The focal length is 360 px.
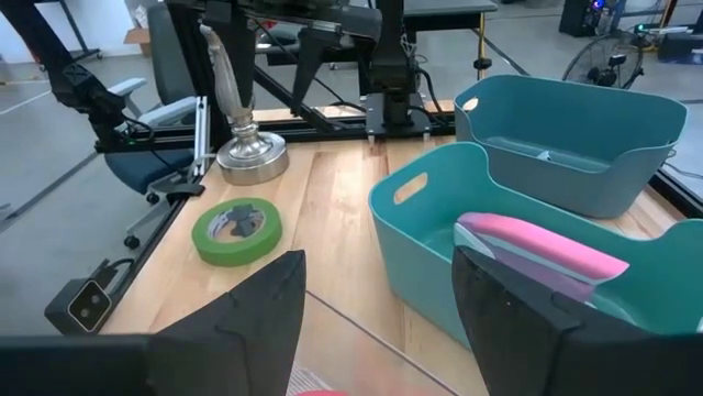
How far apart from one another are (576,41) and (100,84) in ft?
15.53

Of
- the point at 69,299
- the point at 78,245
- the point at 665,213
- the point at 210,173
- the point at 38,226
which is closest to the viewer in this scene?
the point at 69,299

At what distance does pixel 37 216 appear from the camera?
6.966ft

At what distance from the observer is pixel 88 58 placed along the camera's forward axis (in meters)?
4.75

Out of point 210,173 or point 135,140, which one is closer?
point 210,173

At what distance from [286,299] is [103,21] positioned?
619.7 centimetres

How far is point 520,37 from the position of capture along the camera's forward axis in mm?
4265

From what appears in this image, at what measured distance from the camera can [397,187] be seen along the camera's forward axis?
1.294 ft

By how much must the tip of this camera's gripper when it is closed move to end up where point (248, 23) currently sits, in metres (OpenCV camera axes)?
(-0.103, -0.183, 0.221)

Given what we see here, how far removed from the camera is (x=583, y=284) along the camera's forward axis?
327 mm

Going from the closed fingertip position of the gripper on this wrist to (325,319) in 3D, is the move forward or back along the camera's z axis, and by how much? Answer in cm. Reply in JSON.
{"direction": "forward", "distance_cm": 27.6}

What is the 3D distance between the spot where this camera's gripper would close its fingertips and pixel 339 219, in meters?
0.41

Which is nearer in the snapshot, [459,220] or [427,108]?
[459,220]

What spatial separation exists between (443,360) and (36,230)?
2.51 meters

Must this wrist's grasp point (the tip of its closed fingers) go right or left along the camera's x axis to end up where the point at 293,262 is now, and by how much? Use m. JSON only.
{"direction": "left", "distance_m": 0.024}

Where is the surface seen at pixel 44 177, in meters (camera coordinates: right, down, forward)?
(-2.151, -0.162, 2.496)

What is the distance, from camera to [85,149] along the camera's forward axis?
2813 mm

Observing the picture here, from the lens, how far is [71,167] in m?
2.59

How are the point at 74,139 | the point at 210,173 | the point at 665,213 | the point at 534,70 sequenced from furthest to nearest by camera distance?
the point at 534,70 > the point at 74,139 > the point at 210,173 > the point at 665,213

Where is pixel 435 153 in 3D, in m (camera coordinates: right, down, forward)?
(0.103, -0.055, 0.418)

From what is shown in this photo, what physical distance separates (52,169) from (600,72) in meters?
3.84

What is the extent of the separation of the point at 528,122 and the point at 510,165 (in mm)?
172

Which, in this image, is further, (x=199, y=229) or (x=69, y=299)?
(x=199, y=229)

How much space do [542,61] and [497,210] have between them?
3799mm

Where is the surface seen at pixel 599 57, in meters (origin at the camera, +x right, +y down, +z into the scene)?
(1.602, -0.909, 2.246)

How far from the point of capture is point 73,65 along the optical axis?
64.0 centimetres

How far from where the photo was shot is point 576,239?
37.3cm
